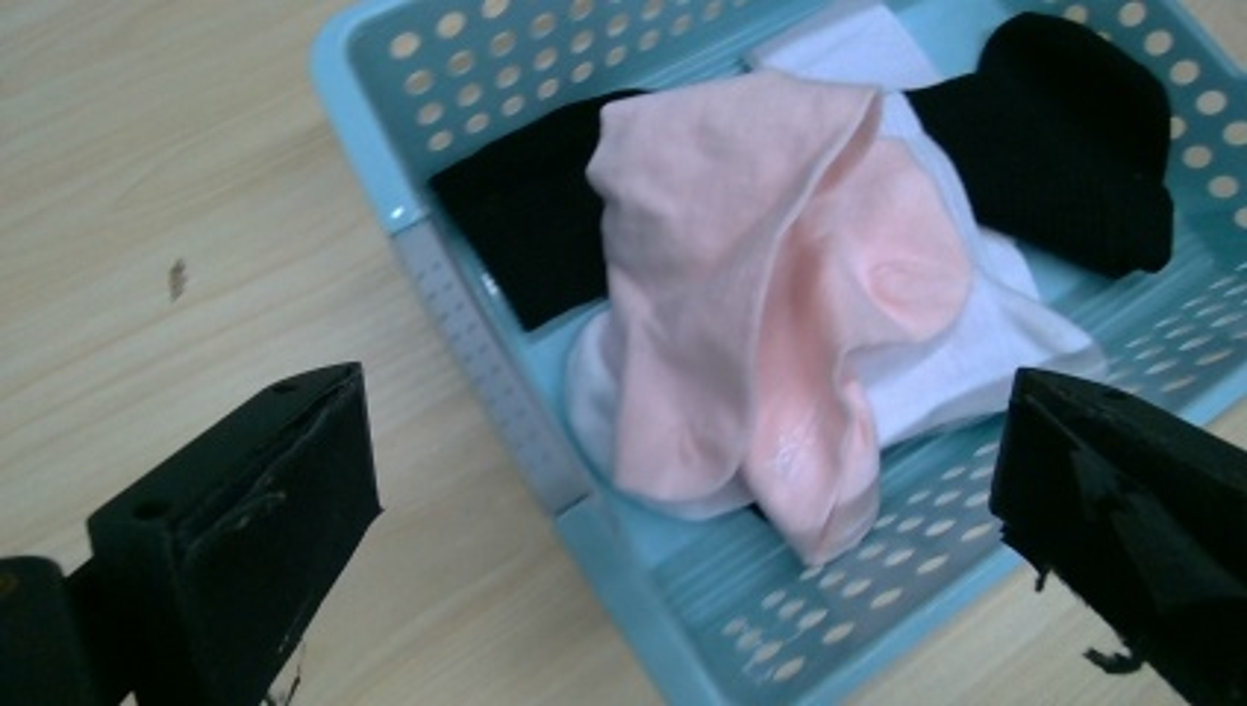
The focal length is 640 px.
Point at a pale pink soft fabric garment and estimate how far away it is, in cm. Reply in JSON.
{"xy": [754, 169], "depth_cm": 19.7}
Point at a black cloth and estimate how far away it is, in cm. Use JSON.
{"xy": [1045, 125], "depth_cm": 25.2}
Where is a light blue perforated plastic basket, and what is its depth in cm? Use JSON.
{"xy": [751, 628], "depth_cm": 18.6}
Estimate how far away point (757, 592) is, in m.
0.21
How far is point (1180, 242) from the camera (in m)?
0.26
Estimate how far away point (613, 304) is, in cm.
22.6
